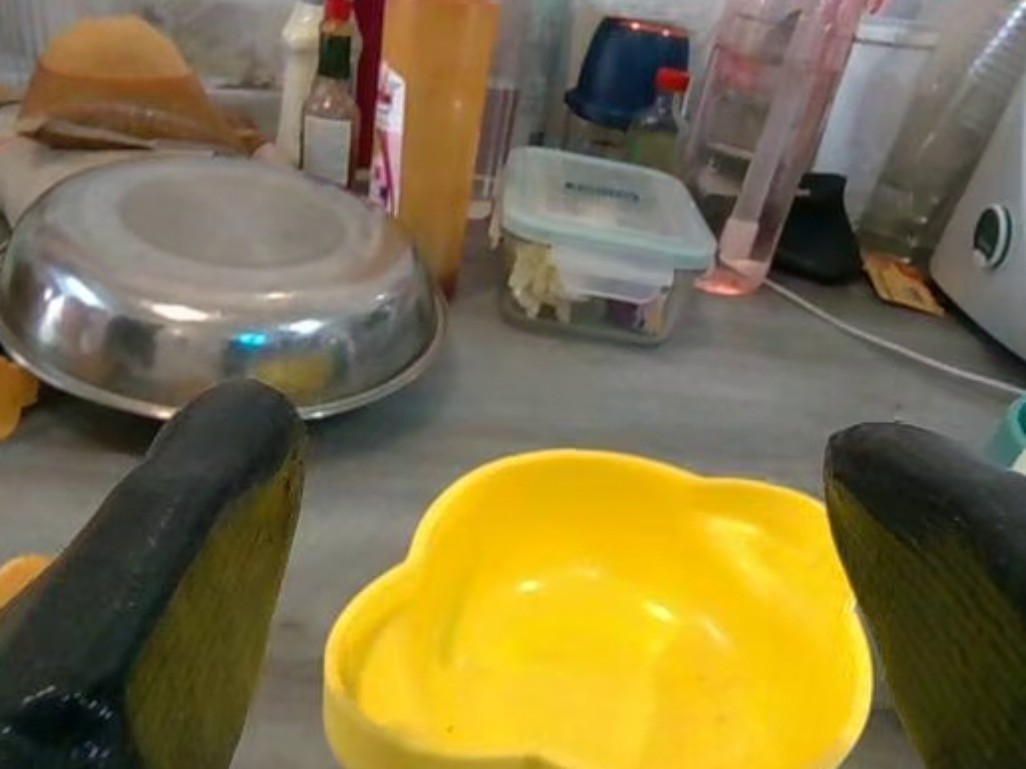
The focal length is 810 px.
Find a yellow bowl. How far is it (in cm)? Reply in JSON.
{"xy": [612, 650], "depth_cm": 22.2}
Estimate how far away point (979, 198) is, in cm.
51.5
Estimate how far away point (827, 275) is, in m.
0.558
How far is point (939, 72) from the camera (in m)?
0.584
